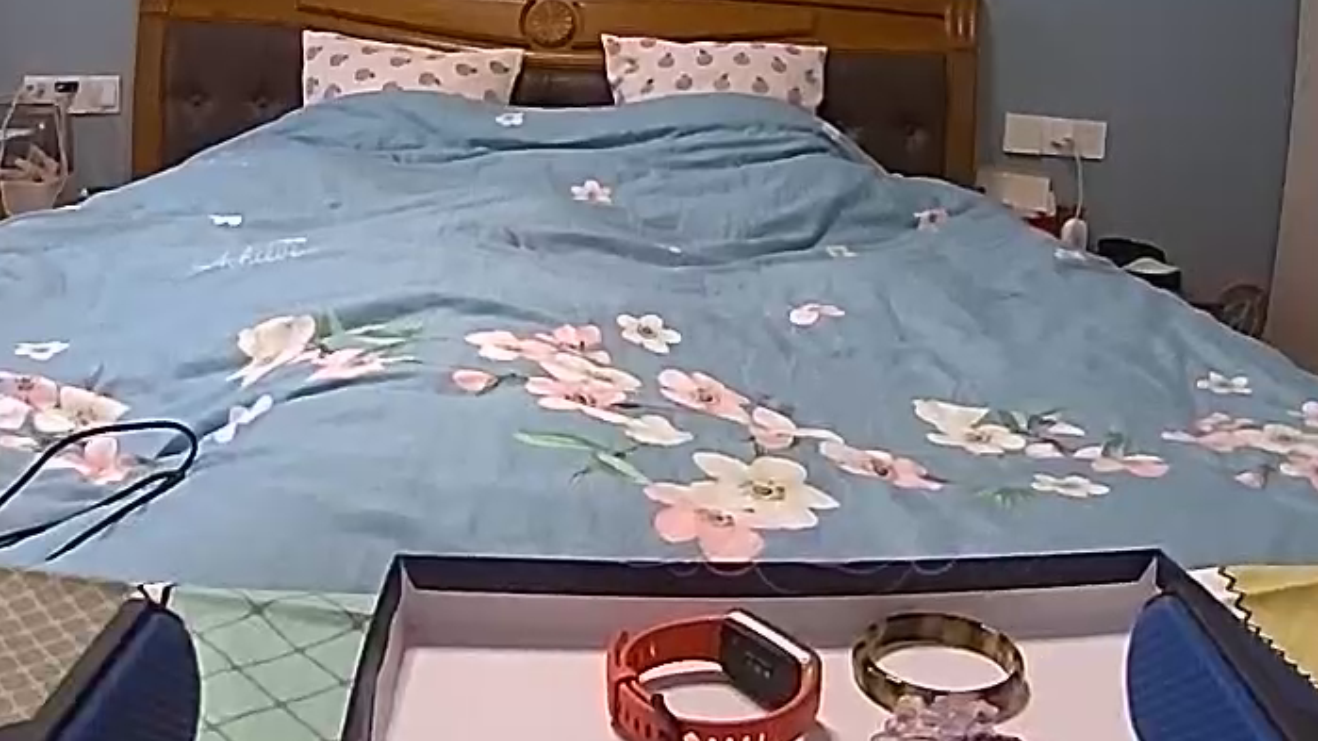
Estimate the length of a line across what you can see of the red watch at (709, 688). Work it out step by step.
Real span ≈ 6.7 cm
Endpoints: (608, 697), (819, 680)
Span in the image = √((819 − 608)² + (697 − 680)²) = 212 px
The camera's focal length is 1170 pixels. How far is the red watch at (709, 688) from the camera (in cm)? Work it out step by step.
Distance from the camera = focal length × real span ÷ span in the image = 1170 × 6.7 ÷ 212 = 37.0 cm
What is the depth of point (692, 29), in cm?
233.0
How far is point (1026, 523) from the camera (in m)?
0.72
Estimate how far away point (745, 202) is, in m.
1.88
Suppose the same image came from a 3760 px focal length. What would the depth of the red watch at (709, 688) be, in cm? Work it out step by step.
Distance from the camera = focal length × real span ÷ span in the image = 3760 × 6.7 ÷ 212 = 118.8 cm
